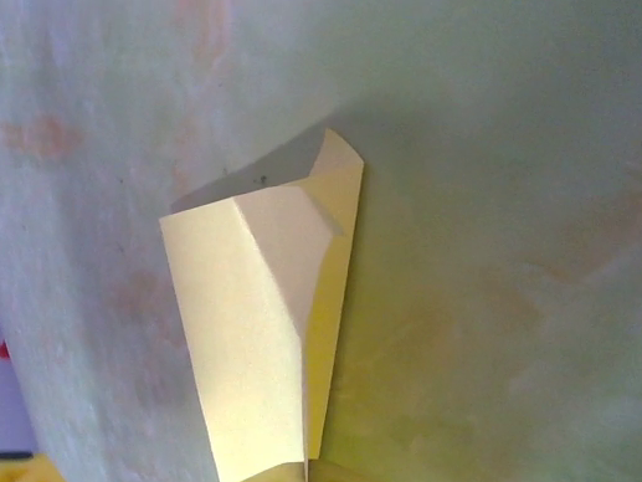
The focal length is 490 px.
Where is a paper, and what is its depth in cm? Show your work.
Location: (258, 260)
Edges: (260, 190), (320, 450)
Size in pixels = sqrt((320 - 260)^2 + (450 - 190)^2) = 267 px
True size ≈ 6.6 cm
Distance = focal length * true size / size in pixels = 490 * 6.6 / 267 = 12.1 cm
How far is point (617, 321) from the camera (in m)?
0.065
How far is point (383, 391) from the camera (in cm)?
10.4
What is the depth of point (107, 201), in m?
0.202
